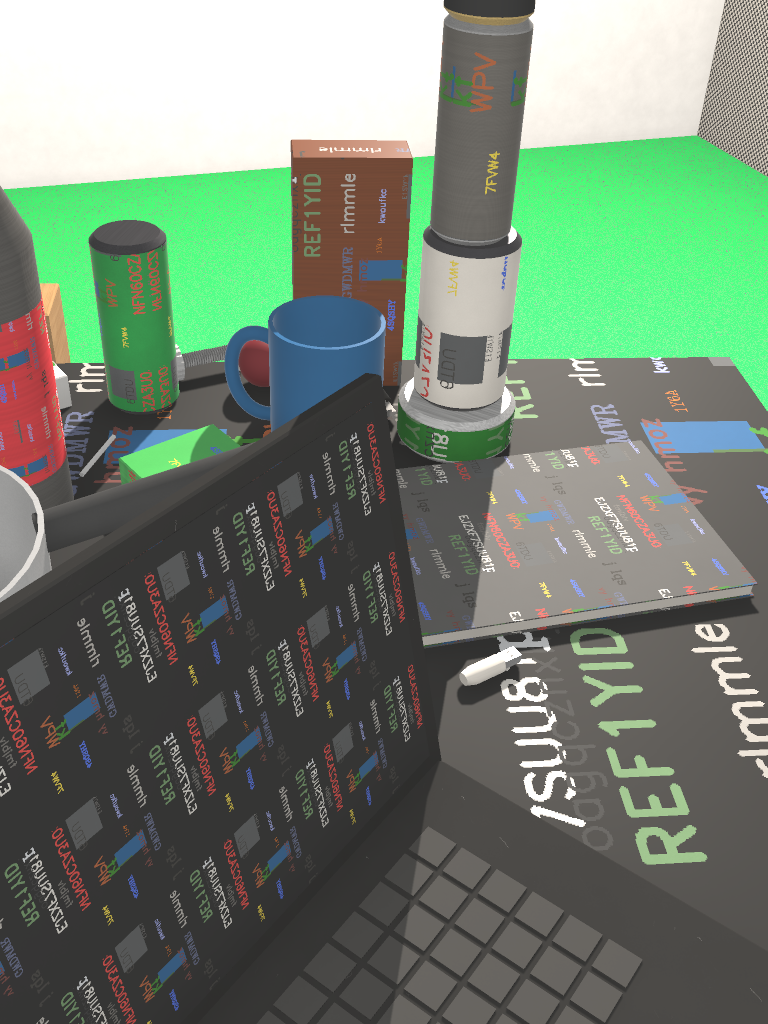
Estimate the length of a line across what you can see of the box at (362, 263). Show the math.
Real size: about 8.4 cm
Endpoints: (292, 263), (406, 263)
Apparent size = 406 - 292 = 114 px
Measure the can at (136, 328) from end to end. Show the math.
Real size: about 13.9 cm
Endpoints: (125, 220), (145, 414)
Apparent size = sqrt((145 - 125)^2 + (414 - 220)^2) = 195 px
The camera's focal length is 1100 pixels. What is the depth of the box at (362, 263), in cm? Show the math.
Depth = focal length * real size / apparent size = 1100 * 8.4 / 114 = 81.1 cm
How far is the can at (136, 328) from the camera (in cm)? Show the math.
Depth = focal length * real size / apparent size = 1100 * 13.9 / 195 = 78.4 cm
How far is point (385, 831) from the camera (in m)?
0.516
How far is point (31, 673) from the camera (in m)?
0.340
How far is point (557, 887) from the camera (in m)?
0.495
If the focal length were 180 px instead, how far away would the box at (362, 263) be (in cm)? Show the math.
Depth = focal length * real size / apparent size = 180 * 8.4 / 114 = 13.3 cm
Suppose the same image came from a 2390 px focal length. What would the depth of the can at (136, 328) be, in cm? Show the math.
Depth = focal length * real size / apparent size = 2390 * 13.9 / 195 = 170.4 cm
